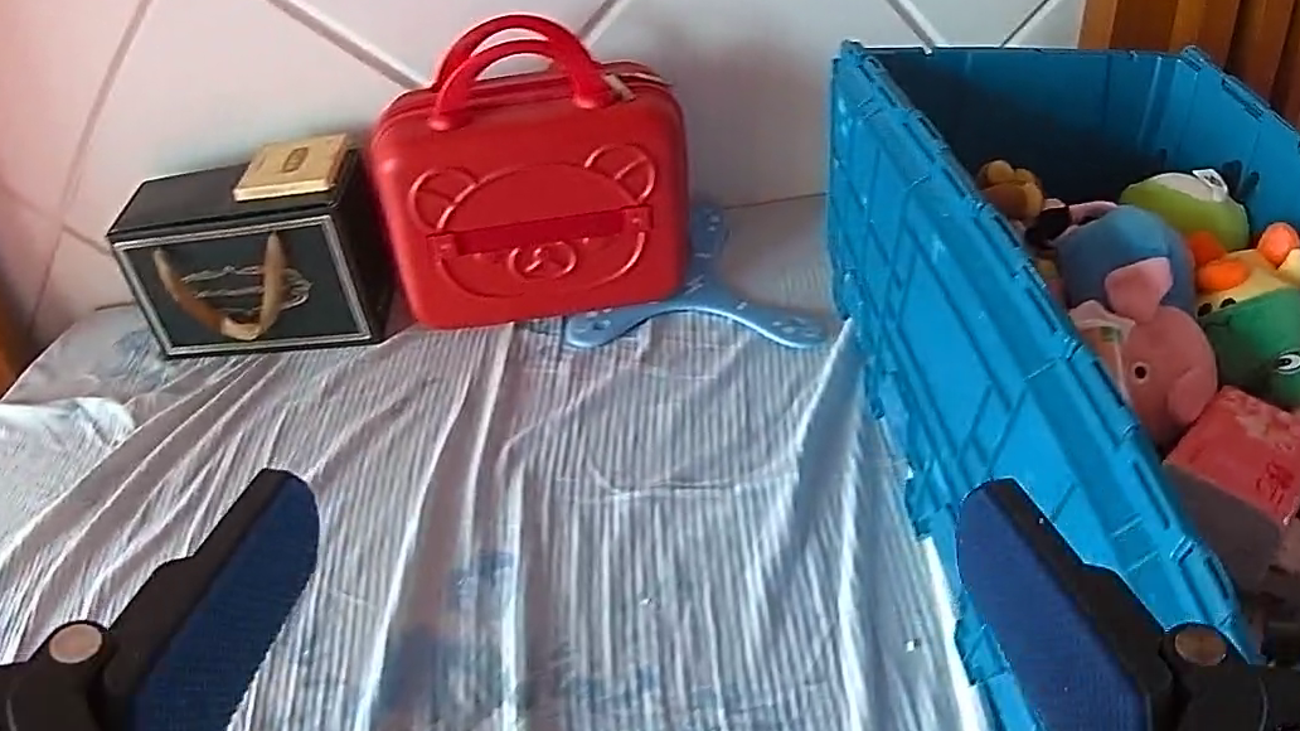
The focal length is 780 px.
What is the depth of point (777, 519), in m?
0.594
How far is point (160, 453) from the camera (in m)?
0.656
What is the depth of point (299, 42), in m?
0.730
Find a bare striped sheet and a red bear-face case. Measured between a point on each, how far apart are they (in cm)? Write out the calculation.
Bare striped sheet: pixel (507, 477), depth ≈ 64.3 cm
Red bear-face case: pixel (532, 212), depth ≈ 70.2 cm
Gap in the image plane ≈ 23.0 cm
Depth gap = 70.2 − 64.3 = 5.9 cm
Distance = √(gap in the image plane² + depth gap²) = √(23.0² + 5.9²) = 23.7 cm
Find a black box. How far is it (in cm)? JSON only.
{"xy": [255, 275], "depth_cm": 70.5}
